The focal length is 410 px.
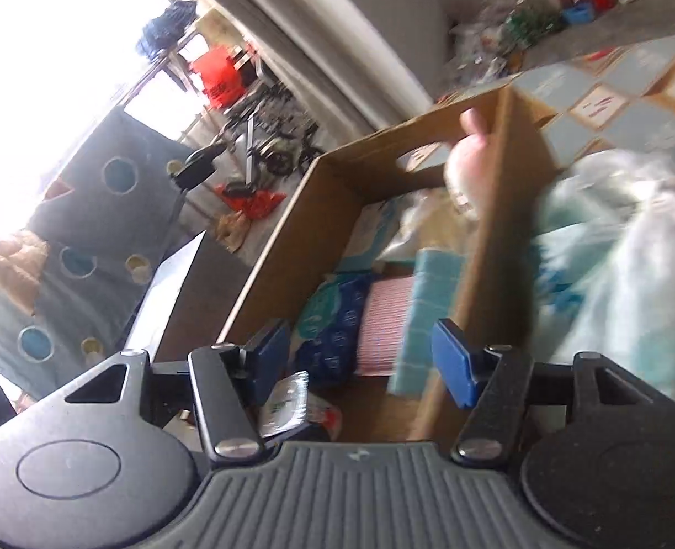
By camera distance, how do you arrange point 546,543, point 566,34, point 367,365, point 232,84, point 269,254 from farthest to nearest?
1. point 232,84
2. point 566,34
3. point 269,254
4. point 367,365
5. point 546,543

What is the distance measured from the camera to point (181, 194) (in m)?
2.501

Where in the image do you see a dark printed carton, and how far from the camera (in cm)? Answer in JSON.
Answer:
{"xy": [171, 291], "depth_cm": 140.5}

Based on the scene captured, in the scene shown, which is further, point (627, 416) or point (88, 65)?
point (88, 65)

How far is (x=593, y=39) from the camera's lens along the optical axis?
47.45 inches

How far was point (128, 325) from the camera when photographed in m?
2.309

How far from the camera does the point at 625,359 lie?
18.4cm

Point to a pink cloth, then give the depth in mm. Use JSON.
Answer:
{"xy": [384, 325], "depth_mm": 438}

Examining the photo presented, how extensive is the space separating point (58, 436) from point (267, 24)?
185.4 centimetres

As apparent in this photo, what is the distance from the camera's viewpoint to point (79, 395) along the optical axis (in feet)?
0.229

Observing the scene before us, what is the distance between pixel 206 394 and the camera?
75 mm

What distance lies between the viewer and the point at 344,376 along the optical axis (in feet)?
1.459

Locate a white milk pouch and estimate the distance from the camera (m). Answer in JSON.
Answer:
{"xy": [287, 405], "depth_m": 0.415}

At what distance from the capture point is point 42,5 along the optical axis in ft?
6.265

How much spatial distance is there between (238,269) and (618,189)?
58.42 inches

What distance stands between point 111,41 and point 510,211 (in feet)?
10.053

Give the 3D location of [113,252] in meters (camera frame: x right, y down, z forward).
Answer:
(-1.356, -0.104, 2.242)

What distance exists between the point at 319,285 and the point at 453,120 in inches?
10.77

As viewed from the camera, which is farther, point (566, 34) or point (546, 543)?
point (566, 34)

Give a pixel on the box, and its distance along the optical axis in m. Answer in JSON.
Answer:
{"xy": [287, 236], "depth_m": 0.537}

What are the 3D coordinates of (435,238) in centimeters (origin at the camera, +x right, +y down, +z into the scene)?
(10.8, -3.9, 44.8)

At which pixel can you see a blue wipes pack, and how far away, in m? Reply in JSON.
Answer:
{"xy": [331, 325], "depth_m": 0.470}
